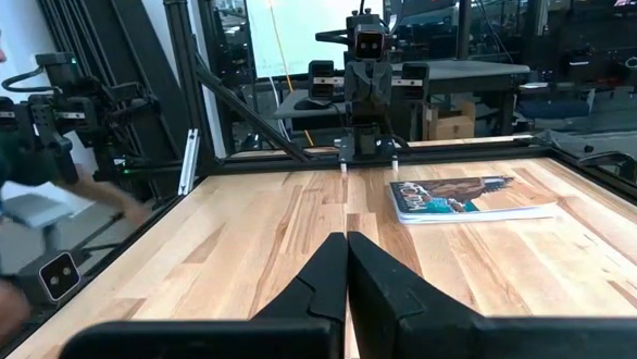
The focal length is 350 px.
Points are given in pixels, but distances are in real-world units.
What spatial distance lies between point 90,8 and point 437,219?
113.39 inches

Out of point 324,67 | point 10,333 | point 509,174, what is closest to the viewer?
point 10,333

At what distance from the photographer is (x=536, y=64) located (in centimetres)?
233.2

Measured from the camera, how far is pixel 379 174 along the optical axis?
0.69 meters

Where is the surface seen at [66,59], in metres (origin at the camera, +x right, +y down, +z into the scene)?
(-0.482, -0.230, 0.670)

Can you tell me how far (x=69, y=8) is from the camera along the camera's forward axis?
7.816 ft

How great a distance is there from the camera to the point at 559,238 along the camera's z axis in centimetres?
43.2

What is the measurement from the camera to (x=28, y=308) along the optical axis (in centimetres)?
38.7

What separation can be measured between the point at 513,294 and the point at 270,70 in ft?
9.93

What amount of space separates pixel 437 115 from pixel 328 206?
281.9 cm

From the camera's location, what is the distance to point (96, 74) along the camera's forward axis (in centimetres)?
253.9

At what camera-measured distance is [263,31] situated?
300.0 centimetres

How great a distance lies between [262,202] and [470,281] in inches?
14.18

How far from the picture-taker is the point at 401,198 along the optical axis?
0.56 metres

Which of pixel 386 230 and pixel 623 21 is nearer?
pixel 386 230

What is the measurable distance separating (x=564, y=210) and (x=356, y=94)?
0.34 m

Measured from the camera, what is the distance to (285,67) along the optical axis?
309.5 centimetres

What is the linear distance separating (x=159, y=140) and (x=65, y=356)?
10.247 feet

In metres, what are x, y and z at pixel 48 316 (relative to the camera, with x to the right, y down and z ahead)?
(-0.289, 0.146, 0.370)

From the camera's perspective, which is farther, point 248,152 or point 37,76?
point 248,152

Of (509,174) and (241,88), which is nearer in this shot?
(509,174)

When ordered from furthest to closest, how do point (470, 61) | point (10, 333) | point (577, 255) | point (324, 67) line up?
point (470, 61) → point (324, 67) → point (577, 255) → point (10, 333)

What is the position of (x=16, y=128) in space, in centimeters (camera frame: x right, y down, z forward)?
(-53.9, -9.0, 62.3)
